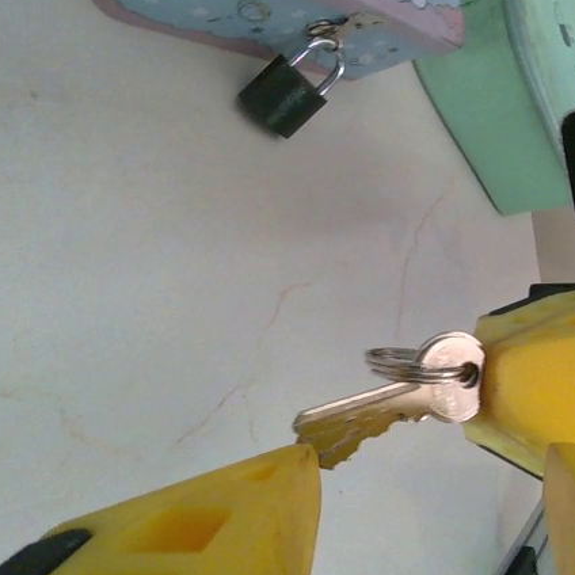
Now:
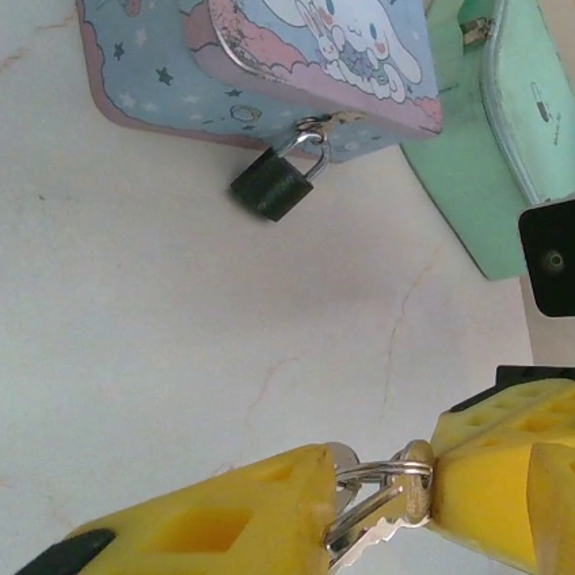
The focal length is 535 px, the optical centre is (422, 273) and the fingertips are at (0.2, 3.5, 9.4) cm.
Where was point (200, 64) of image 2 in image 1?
out of view
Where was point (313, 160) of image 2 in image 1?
[325, 74]
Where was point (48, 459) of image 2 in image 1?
[56, 372]
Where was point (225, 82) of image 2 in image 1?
out of view
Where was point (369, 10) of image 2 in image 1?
out of view
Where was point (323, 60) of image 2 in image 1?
out of view
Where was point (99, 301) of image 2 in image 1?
[103, 212]
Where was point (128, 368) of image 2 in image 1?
[136, 283]
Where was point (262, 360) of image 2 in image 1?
[274, 282]
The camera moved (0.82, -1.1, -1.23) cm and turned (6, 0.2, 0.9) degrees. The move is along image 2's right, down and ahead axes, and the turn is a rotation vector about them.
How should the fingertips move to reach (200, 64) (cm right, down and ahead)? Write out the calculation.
Same point in image 1: out of view, so can't triangulate
Depth by eye ≈ 18.3 cm
Right of the camera = (x − centre x) × depth / focal length = (200 − 422) × 18.3 / 535 = -7.6 cm
Down from the camera = (y − centre y) × depth / focal length = (64 − 273) × 18.3 / 535 = -7.1 cm
From the fingertips = (right, down, depth) − fingertips = (-7.6, -7.1, 18.3) − (0.2, 3.5, 9.4) = (-7.8, -10.6, 8.9) cm
Is that point where the fingertips would close? no
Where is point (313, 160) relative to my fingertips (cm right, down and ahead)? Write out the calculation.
Same point in image 1: (325, 74)
Lens distortion: small, but the parallax is too slight for a reliable depth
Depth by eye ≈ 33.1 cm
Right of the camera = (x − centre x) × depth / focal length = (313 − 422) × 33.1 / 535 = -6.7 cm
Down from the camera = (y − centre y) × depth / focal length = (160 − 273) × 33.1 / 535 = -7.0 cm
From the fingertips = (right, down, depth) − fingertips = (-6.7, -7.0, 33.1) − (0.2, 3.5, 9.4) = (-6.9, -10.5, 23.7) cm
Is that point where the fingertips would close? no
